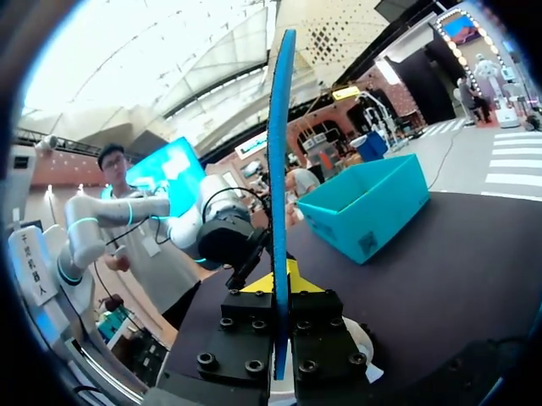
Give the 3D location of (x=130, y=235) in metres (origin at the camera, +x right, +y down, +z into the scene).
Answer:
(-0.772, 0.139, 0.654)

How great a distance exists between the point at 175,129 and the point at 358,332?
697.0 centimetres

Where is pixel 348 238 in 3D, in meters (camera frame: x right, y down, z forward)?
(0.139, 0.065, 0.357)

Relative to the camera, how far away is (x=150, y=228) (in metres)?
0.744

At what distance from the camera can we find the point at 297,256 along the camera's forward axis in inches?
23.12

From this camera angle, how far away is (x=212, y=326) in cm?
42.4

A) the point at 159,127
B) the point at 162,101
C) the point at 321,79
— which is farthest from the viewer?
the point at 321,79

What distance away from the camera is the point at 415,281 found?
0.742ft

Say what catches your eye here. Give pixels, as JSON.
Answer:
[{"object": "insole", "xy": [279, 170]}]

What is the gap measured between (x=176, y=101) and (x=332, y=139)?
229.12 inches

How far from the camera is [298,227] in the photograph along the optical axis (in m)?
0.856

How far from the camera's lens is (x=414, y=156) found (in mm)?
362

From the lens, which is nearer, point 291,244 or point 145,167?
point 291,244

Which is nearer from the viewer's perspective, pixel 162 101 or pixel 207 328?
pixel 207 328

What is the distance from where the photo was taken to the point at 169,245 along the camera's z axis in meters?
0.835

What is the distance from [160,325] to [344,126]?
26.310 ft

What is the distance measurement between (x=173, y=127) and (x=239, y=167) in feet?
10.011

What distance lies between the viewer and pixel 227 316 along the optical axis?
0.068 meters
